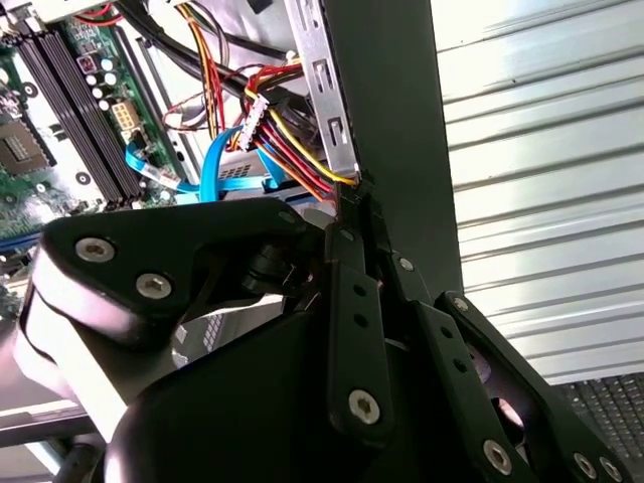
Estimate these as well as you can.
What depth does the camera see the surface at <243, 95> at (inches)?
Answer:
about 10.0 inches
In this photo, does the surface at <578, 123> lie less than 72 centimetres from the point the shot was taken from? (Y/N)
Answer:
Y
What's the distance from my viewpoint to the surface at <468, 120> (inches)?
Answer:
about 12.9 inches
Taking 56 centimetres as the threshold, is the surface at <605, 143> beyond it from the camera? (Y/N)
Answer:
N
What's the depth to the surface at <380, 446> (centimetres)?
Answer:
about 6.1 centimetres
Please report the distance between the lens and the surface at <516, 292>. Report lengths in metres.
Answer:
about 0.419 metres
